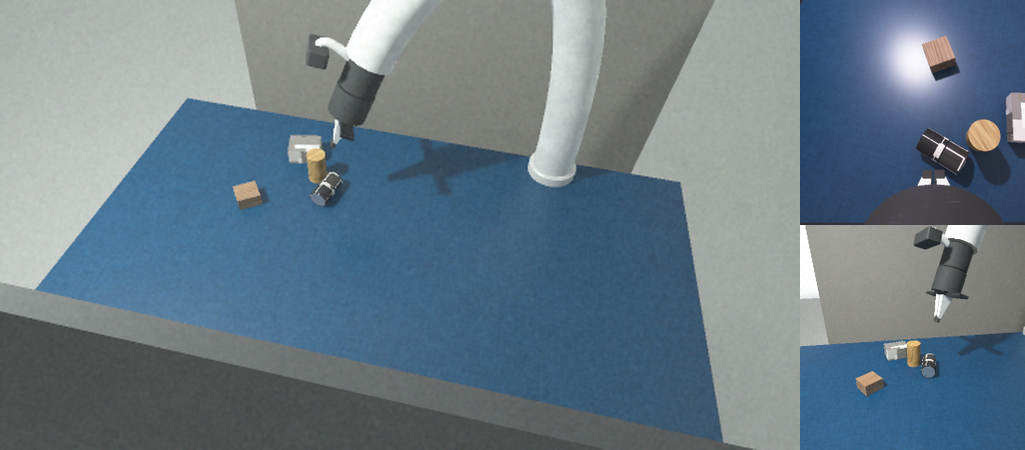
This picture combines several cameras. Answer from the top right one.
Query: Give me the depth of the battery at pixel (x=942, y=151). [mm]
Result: 229
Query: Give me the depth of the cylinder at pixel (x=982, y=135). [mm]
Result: 205
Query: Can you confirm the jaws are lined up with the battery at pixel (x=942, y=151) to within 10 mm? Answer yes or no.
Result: No.
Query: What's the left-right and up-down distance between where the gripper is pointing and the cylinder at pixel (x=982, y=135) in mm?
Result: right 54 and up 8
